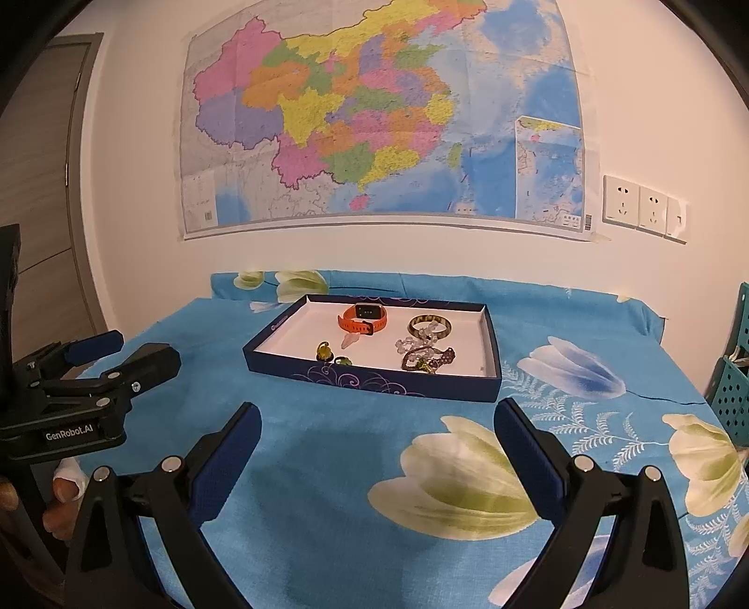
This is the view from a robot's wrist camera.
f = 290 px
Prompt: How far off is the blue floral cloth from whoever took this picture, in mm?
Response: 185 millimeters

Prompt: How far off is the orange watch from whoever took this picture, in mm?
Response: 447 millimeters

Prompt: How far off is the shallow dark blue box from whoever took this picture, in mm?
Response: 275 millimeters

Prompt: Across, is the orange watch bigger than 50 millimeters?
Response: yes

